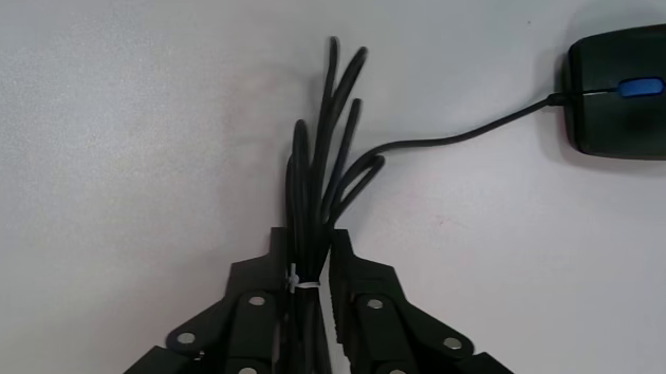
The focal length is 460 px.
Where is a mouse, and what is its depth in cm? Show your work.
Location: (652, 89)
Opposite edges: (644, 26), (644, 159)
Size in the image = 159 - 26 = 133 px
Actual size: about 5.3 cm
Depth = focal length * actual size / size in the image = 460 * 5.3 / 133 = 18.3 cm
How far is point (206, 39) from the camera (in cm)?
17.4
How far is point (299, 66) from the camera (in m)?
0.180
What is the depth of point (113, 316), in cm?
17.1
